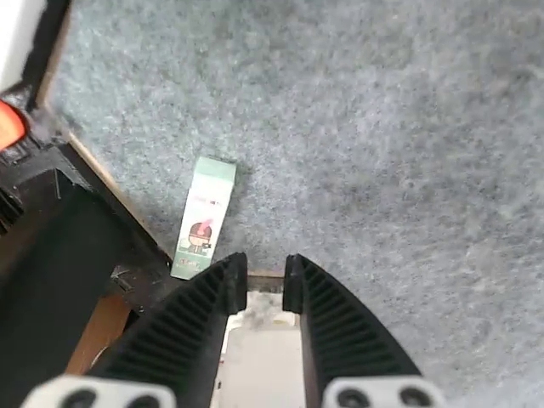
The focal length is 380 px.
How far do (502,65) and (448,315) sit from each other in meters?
0.134

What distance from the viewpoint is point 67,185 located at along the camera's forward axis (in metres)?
0.158

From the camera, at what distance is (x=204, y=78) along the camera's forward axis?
0.135m

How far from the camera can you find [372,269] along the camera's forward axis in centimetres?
18.9

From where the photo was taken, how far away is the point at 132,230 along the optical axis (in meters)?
0.173

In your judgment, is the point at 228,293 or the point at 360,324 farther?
the point at 228,293

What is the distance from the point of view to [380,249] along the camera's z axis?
181 millimetres

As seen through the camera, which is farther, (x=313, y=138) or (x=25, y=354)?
(x=313, y=138)

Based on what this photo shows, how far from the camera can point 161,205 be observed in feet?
0.551

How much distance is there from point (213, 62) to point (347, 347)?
0.100 metres

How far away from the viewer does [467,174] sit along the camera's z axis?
15.6 cm

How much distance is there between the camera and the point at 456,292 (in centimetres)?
19.8

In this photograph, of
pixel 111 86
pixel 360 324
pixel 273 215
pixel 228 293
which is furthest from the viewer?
pixel 273 215

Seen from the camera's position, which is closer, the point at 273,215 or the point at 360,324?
the point at 360,324

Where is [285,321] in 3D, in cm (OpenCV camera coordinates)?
(0.2, 5.7, 18.7)

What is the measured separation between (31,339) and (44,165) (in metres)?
0.070

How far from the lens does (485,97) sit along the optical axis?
0.138 meters

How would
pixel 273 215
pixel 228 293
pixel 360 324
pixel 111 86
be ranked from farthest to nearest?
pixel 273 215 → pixel 111 86 → pixel 228 293 → pixel 360 324

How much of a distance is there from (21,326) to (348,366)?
0.099m

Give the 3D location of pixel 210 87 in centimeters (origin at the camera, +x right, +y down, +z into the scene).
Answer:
(-2.5, -4.2, 13.7)

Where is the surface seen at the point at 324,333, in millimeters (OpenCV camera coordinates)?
(11, 32, 94)

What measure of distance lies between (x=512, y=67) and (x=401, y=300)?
121mm

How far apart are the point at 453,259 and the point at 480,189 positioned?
40mm
